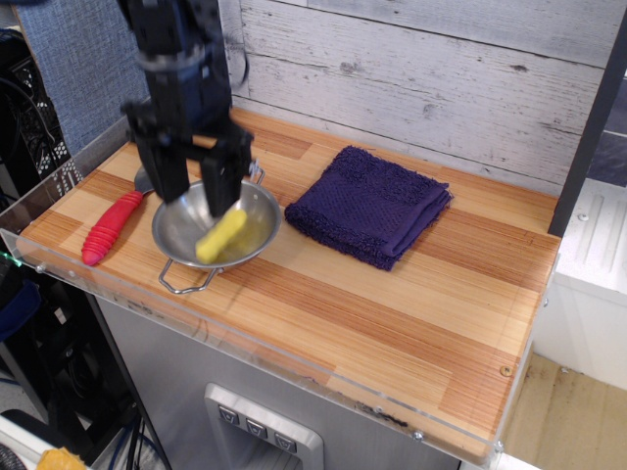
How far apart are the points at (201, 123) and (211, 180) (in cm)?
3.6
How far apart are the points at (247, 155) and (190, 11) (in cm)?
8.7
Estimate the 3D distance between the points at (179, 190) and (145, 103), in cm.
6.5
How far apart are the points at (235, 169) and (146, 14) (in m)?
0.10
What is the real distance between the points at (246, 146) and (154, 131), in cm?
7.2
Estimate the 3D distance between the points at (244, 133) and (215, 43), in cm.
5.8
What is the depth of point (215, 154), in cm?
36.8
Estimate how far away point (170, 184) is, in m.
0.41
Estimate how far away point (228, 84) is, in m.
0.38
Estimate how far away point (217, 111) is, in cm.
38.1
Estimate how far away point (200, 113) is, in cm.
36.7
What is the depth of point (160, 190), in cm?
41.0
